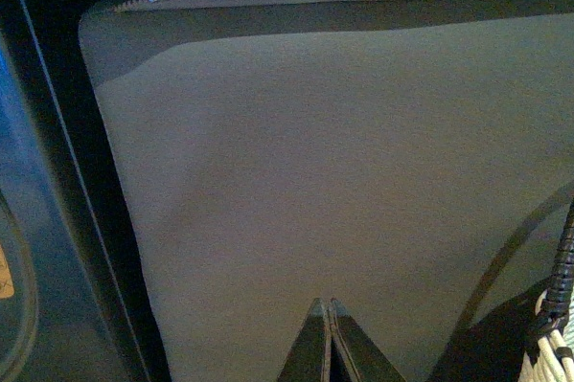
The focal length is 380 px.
Shift needed to aim at the woven basket at (562, 371), excluding any forward motion? A rough figure will do.
Right: 124 mm and down: 82 mm
Would the machine at (35, 276) remain out ahead of the end effector after it moves 70 mm forward? Reply YES or NO.
YES
do i go right to grab the machine at (35, 276)? Reply YES or NO.
NO
How much more must the gripper move forward for its fingers to be level with the woven basket at (562, 371)? A rough figure will do.
45 mm
